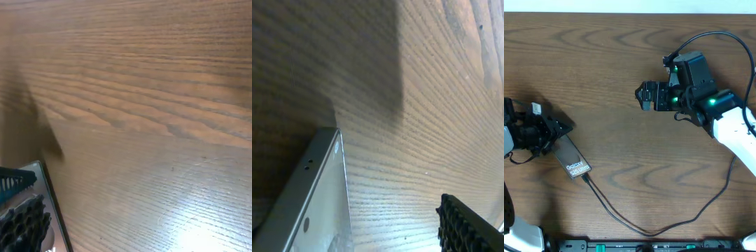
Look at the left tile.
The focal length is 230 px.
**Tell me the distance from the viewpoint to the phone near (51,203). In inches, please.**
13.4

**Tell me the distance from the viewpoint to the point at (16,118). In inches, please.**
16.3

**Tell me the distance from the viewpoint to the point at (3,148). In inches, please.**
16.8

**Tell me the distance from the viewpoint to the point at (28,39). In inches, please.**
16.5

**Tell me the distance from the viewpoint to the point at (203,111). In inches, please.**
9.4

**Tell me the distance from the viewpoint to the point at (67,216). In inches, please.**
13.0

